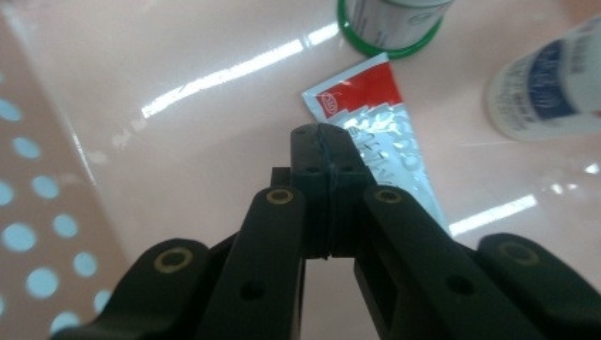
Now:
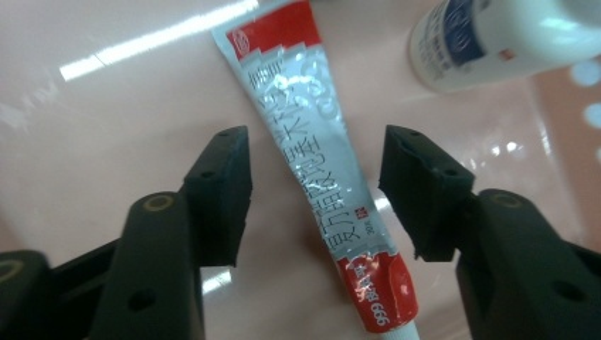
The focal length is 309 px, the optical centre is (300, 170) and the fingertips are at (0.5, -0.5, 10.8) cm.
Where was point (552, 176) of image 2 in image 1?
out of view
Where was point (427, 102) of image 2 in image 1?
[503, 147]
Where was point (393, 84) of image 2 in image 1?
[469, 131]
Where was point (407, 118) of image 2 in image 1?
[483, 161]
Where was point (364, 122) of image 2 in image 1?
[441, 167]
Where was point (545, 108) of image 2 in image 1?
out of view
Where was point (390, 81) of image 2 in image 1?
[467, 130]
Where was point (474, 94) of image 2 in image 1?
[554, 142]
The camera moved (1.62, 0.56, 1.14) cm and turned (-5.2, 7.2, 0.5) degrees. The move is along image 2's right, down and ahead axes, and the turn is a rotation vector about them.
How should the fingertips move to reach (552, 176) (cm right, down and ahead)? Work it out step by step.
Same point in image 1: out of view, so can't triangulate
Estimated depth ≈ 12.3 cm
Right of the camera = (x - centre x) · depth / focal length = (552 - 300) · 12.3 / 309 = 10.0 cm
Down from the camera = (y - centre y) · depth / focal length = (176 - 170) · 12.3 / 309 = 0.2 cm
Offset = (right, down, depth) - fingertips = (10.0, 0.2, 12.3) - (0.5, -0.5, 10.8) = (9.5, 0.7, 1.5) cm
Would closing now pinch that exact spot? no
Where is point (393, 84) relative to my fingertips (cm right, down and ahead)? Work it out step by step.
Same point in image 1: (469, 131)
Lens distortion: small
With the camera's turn undone = (469, 131) rotated by (5.2, -7.2, -0.5) degrees = (423, 104)
Disparity in x = 423 - 393 = 30 px
Pixels from centre = 423 - 300 = 123 px
Depth = (focal length · move right - pixels from centre · move ahead) / disparity = (309 · 1.62 - 123 · 1.14) / 30 = (500.58 - 140.22) / 30 = 360.36 / 30 = 12.0 cm
Right of the camera = (x - centre x) · depth / focal length = (393 - 300) · 12.0 / 309 = 3.6 cm
Down from the camera = (y - centre y) · depth / focal length = (84 - 170) · 12.0 / 309 = -3.3 cm
Offset = (right, down, depth) - fingertips = (3.6, -3.3, 12.0) - (0.5, -0.5, 10.8) = (3.1, -2.8, 1.2) cm
Would closing now pinch that exact spot? no
